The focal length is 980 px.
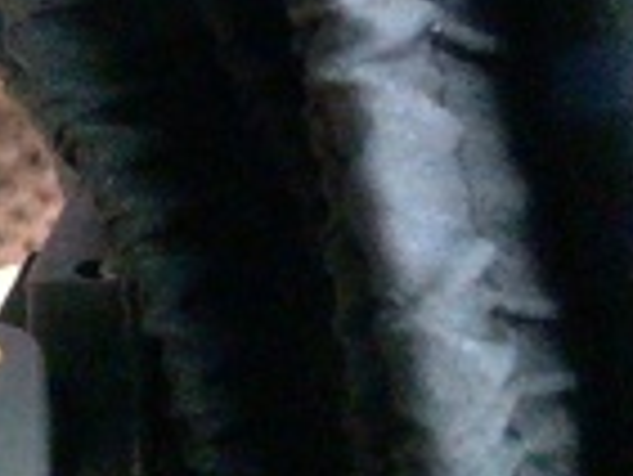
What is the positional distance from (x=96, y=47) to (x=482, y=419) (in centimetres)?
4.0

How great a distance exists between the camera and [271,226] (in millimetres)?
79

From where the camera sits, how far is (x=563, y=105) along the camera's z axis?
67 mm

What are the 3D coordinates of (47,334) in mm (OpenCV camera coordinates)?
(-22, 8, 81)

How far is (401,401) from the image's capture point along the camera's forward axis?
0.210 feet

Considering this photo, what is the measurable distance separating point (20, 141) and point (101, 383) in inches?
7.70

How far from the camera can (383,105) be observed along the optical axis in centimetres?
6.3

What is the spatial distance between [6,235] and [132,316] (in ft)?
0.858

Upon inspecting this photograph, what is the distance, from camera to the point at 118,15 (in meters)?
0.077

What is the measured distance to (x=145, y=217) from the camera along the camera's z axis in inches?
2.99

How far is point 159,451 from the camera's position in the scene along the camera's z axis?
3.14 inches

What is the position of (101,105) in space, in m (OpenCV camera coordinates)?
(-0.017, -0.010, 0.076)

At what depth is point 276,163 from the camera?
0.079 meters

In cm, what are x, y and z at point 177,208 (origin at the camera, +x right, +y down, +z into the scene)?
(-1.1, -0.2, 7.7)

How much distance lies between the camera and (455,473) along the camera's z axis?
64 mm

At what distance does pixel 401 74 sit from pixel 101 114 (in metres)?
0.025
